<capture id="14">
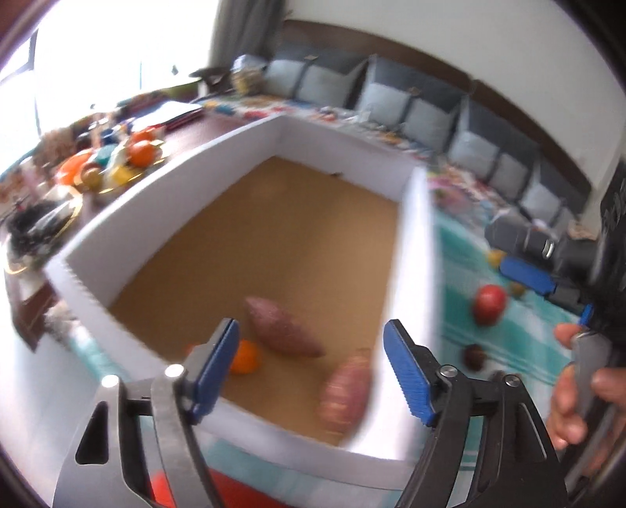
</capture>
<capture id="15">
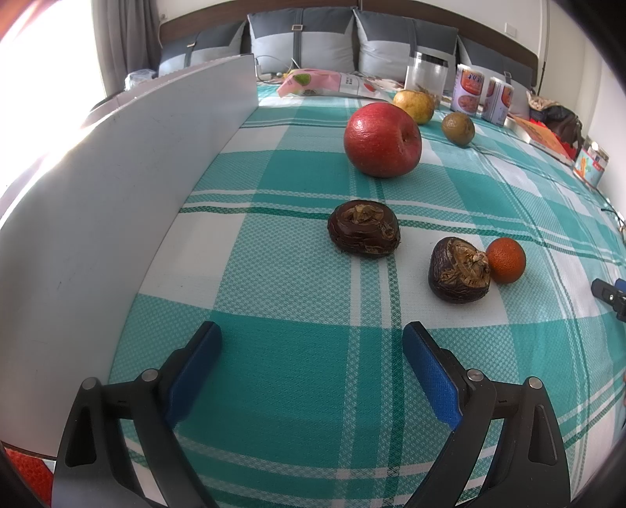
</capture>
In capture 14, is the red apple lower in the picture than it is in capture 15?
yes
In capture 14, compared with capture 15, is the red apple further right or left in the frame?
right
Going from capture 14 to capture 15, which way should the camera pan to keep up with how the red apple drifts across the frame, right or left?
left
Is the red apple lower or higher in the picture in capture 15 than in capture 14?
higher
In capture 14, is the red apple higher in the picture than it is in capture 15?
no
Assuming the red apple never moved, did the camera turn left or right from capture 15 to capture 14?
left
